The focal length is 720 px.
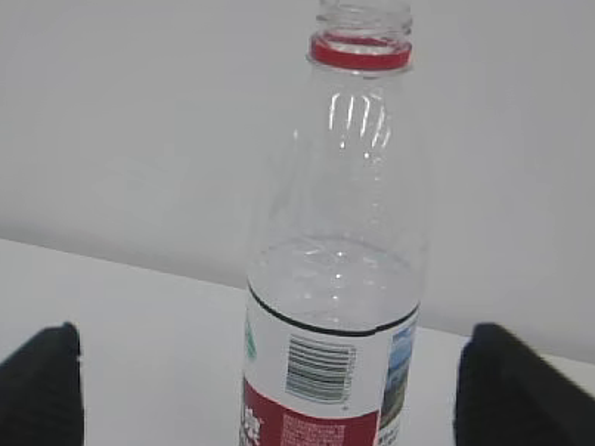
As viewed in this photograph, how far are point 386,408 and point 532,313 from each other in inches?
9.05

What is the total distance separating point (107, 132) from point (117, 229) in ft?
0.24

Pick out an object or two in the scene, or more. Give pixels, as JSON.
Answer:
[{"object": "Nongfu Spring water bottle", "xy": [331, 318]}]

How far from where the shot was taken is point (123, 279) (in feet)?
1.60

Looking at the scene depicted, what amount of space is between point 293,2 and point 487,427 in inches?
13.58

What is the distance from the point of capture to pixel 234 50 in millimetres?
435

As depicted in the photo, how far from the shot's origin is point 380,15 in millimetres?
219

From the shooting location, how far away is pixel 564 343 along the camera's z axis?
46.5 cm

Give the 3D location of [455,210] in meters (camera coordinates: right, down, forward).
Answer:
(0.096, -0.008, 0.444)

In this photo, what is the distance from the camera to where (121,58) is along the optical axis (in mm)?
456

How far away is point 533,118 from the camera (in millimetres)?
408

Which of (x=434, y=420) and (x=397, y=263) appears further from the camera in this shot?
(x=434, y=420)

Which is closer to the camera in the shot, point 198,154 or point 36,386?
point 36,386

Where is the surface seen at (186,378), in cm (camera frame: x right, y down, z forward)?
(-6.2, 8.7, 40.4)

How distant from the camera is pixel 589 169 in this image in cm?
41.3

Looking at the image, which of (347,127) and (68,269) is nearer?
(347,127)

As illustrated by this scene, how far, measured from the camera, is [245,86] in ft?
1.45

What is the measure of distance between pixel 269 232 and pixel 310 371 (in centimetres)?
4.9
